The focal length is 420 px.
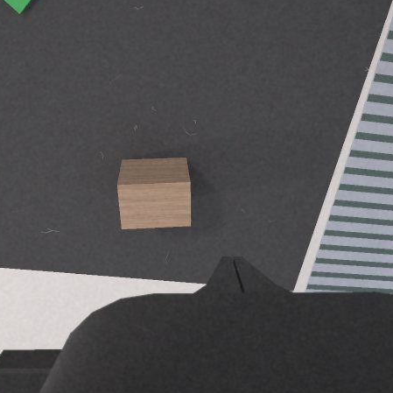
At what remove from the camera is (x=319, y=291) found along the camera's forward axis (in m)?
1.284

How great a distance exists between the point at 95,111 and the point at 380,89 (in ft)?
3.062

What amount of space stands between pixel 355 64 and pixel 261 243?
13.4 centimetres

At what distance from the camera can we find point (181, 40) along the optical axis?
0.767 ft

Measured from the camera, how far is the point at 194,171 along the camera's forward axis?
0.271m

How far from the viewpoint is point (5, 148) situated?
0.832 ft

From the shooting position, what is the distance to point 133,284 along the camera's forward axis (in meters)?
0.309

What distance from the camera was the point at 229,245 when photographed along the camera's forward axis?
0.300m

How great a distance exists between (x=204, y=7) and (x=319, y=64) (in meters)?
0.075

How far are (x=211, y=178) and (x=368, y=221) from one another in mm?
1029

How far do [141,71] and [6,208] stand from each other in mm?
126

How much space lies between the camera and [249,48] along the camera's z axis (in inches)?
9.40

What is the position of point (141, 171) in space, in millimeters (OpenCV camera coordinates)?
(-33, -15, 248)

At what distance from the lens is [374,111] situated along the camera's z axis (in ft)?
3.381

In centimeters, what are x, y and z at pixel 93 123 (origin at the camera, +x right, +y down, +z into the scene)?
(-6.1, -4.4, 25.1)

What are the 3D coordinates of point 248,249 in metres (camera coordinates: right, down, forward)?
(0.037, 0.039, 0.304)

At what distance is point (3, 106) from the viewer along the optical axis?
24.2cm
